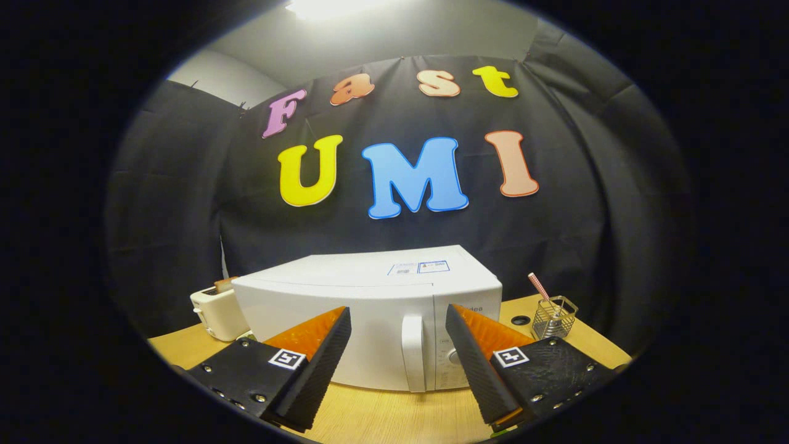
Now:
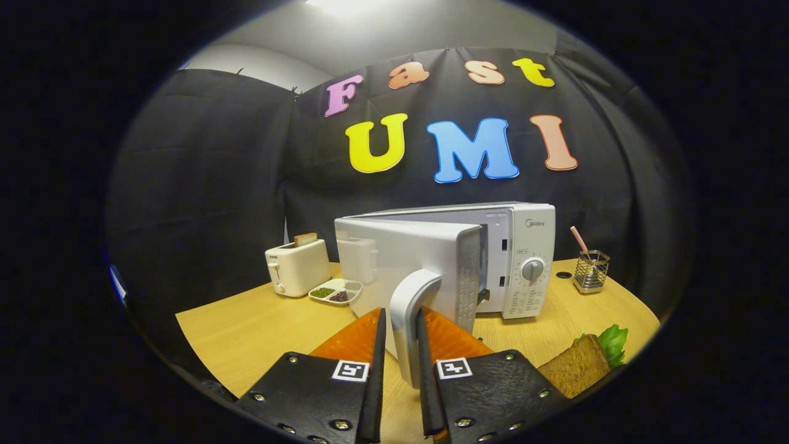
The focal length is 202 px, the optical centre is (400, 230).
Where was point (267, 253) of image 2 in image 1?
[192, 297]
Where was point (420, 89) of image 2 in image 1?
[361, 105]
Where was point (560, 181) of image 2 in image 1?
[517, 209]
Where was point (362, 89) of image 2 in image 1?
[303, 106]
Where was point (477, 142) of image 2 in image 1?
[419, 168]
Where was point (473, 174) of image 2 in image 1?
[414, 207]
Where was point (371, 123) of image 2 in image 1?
[304, 147]
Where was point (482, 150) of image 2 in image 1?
[425, 177]
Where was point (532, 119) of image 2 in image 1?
[488, 137]
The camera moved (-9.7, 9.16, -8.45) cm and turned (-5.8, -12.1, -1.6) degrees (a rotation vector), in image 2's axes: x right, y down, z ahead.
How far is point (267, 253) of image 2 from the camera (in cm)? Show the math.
Match in image 1: (192, 297)
Lens distortion: too large to triangulate
Estimated depth ≈ 51.0 cm
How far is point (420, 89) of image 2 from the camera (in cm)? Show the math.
Match in image 1: (361, 105)
Lens distortion: too large to triangulate
Estimated depth ≈ 72.1 cm
